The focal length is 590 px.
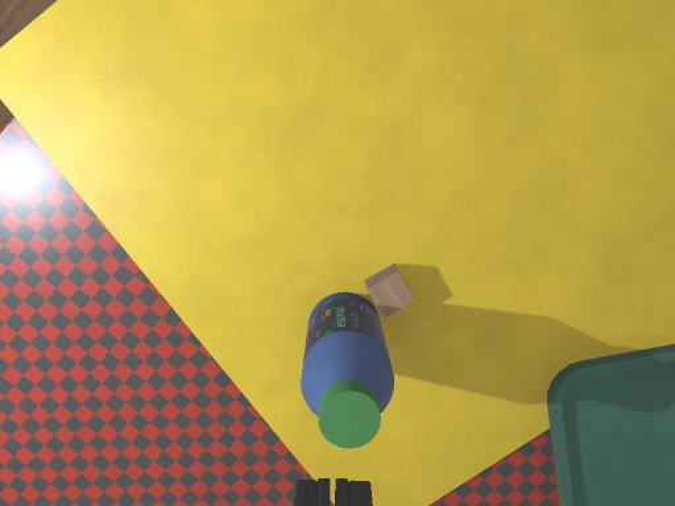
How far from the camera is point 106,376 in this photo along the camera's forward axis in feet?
1.388

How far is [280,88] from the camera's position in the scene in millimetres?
380

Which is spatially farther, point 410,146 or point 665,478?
point 665,478

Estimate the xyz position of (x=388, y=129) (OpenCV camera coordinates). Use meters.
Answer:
(0.033, -0.081, 0.386)

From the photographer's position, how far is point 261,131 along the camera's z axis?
0.386 metres

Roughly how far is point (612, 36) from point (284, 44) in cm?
20.9

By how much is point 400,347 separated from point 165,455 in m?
0.192

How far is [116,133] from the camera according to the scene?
0.386 meters

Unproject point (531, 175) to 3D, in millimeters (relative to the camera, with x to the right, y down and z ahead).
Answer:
(130, -51, 393)

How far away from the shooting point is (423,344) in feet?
1.367

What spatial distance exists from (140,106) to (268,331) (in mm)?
173

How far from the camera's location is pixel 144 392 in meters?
0.426

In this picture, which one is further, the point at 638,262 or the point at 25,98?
the point at 638,262

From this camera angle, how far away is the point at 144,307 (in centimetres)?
41.3

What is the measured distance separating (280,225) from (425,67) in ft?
0.459

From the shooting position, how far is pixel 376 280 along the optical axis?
1.280 ft

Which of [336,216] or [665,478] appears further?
[665,478]

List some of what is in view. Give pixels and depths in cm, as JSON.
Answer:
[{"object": "block", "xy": [389, 290], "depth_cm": 38.4}, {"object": "bottle", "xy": [347, 369], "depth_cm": 29.9}]
